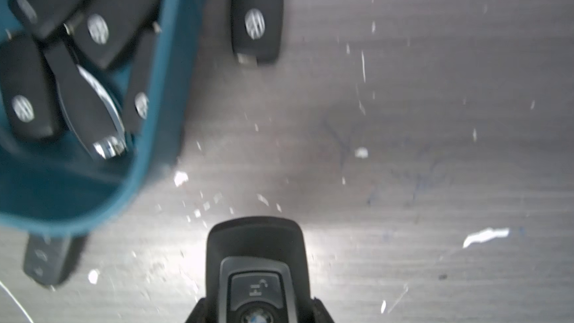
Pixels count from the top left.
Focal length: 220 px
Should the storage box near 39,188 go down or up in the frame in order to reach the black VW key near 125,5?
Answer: up
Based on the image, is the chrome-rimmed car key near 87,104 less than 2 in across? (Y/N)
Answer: Y
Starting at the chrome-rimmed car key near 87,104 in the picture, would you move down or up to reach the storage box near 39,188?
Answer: down
